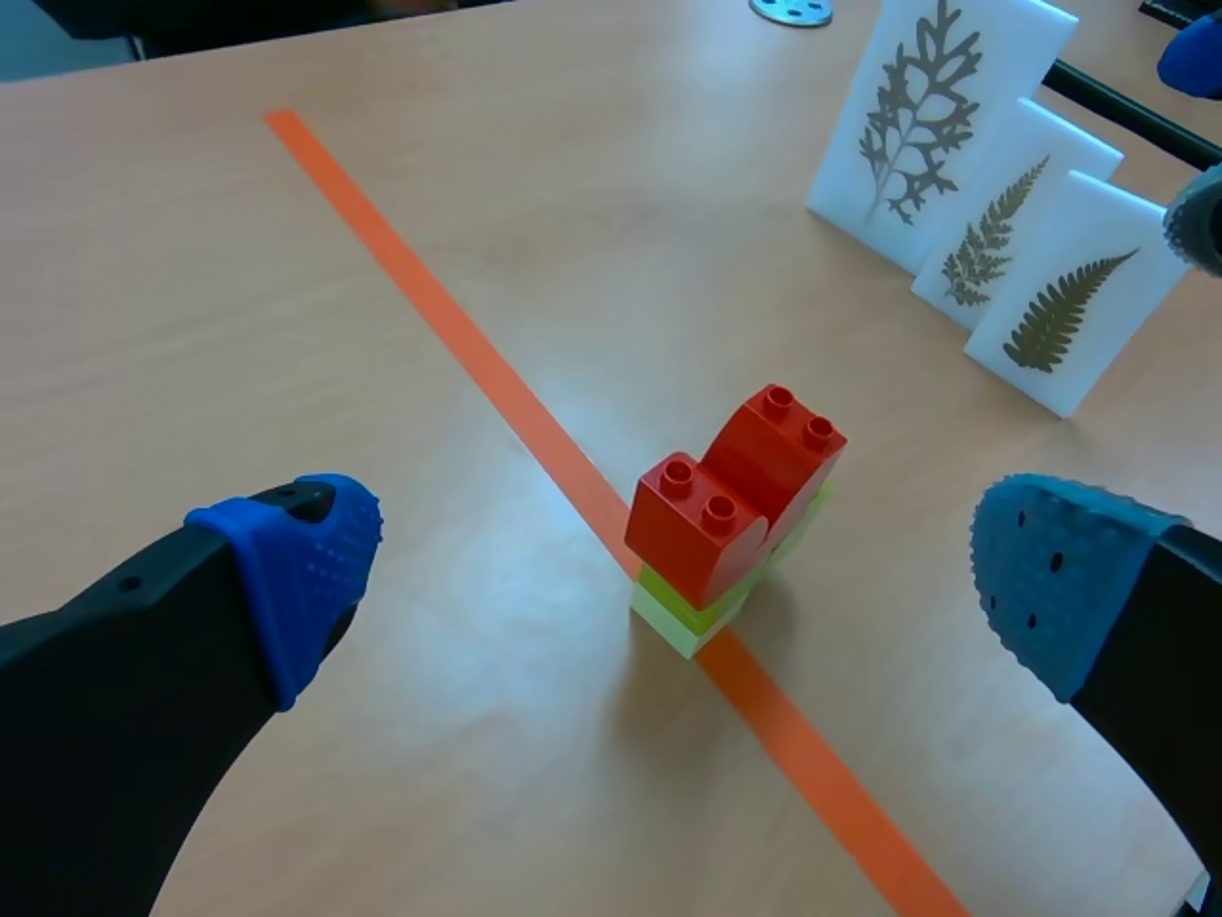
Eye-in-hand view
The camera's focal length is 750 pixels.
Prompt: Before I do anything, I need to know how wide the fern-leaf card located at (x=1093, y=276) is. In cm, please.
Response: 6.3cm

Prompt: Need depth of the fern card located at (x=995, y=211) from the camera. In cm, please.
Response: 36.6cm

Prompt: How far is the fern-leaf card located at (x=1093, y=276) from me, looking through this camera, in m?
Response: 0.334m

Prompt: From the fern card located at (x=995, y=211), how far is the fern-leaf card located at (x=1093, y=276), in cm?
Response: 5.9cm

